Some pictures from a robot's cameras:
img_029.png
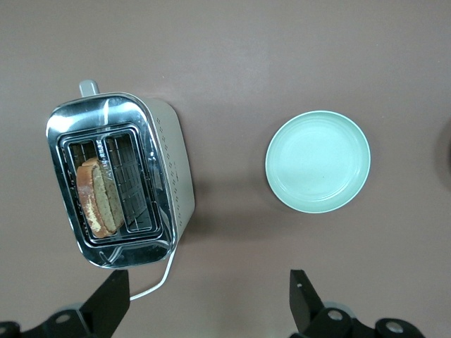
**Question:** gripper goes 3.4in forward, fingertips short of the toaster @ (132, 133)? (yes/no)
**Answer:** Yes

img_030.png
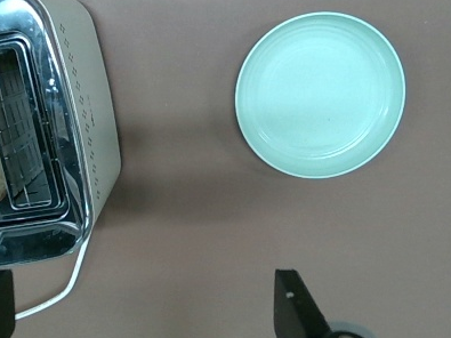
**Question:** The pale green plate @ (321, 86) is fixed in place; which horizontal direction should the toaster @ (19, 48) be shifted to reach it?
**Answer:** right

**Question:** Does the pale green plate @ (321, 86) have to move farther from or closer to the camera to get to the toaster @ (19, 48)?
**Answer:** closer

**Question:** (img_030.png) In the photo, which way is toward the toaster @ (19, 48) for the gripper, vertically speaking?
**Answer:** up

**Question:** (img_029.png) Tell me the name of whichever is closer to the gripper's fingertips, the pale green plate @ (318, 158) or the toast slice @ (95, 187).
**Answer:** toast slice

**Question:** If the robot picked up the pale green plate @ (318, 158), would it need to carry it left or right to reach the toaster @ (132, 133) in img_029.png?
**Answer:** left

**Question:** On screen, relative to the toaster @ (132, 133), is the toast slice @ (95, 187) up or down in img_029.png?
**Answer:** down

